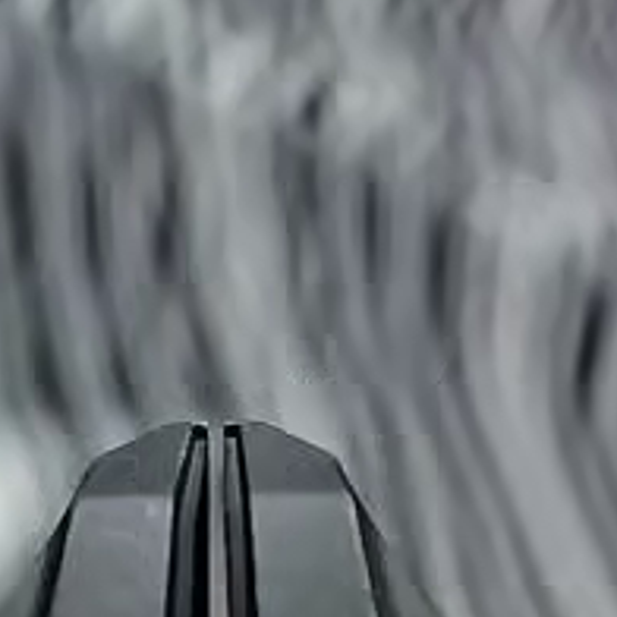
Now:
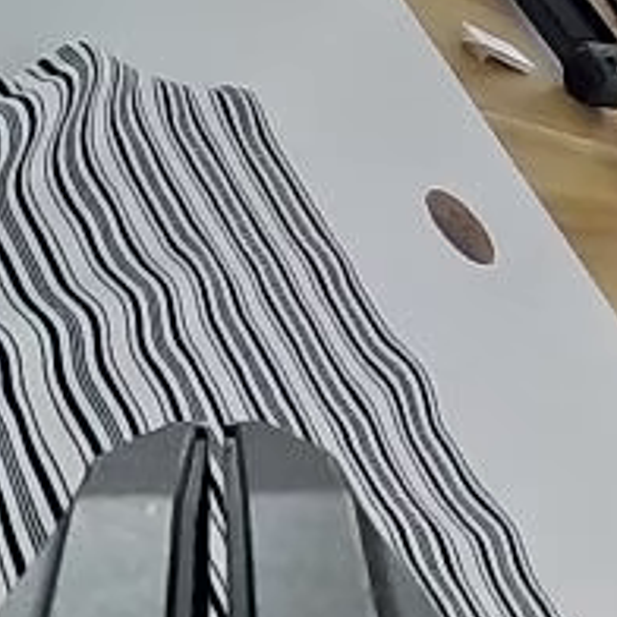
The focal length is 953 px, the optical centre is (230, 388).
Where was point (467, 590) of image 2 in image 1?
out of view
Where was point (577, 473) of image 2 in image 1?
out of view
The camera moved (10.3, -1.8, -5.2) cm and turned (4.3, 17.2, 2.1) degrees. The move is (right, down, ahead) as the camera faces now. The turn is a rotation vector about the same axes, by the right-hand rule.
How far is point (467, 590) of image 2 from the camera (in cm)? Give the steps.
Match in image 1: out of view, so can't triangulate
Estimated depth ≈ 32.7 cm
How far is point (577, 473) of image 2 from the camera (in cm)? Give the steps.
Match in image 1: out of view, so can't triangulate
Estimated depth ≈ 41.8 cm
